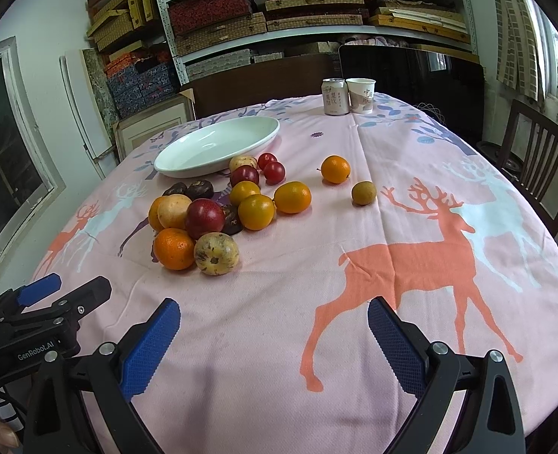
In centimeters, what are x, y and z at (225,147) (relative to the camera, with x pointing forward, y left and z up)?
(44.5, 10.8, 16.1)

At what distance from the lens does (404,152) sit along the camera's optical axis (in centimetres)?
31.0

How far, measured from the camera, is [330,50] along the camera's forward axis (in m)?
1.04

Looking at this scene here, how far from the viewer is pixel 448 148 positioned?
0.30 m

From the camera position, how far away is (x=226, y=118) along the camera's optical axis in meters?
0.64

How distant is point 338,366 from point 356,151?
31.8 cm

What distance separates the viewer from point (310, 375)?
128 millimetres

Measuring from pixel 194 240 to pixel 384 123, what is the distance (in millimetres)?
429

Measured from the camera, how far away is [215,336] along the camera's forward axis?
6.34 inches

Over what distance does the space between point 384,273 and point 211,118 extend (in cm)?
70.8

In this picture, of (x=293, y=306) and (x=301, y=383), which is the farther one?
(x=293, y=306)

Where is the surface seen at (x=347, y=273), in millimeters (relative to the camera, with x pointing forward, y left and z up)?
(185, -57, -38)

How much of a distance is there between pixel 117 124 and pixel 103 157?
248 mm

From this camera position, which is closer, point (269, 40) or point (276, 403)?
point (276, 403)

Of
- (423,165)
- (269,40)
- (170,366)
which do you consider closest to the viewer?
(170,366)

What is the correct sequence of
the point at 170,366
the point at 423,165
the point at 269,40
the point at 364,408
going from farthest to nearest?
the point at 269,40 > the point at 423,165 > the point at 170,366 > the point at 364,408

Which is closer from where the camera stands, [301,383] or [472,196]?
[301,383]

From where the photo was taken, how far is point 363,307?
0.16 m

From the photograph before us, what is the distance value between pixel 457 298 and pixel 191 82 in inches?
58.97

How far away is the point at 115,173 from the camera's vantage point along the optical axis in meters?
0.52

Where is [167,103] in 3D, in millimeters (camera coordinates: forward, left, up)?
(1157, 671, 758)

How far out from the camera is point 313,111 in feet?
1.81

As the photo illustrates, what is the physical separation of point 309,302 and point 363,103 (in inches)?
19.51
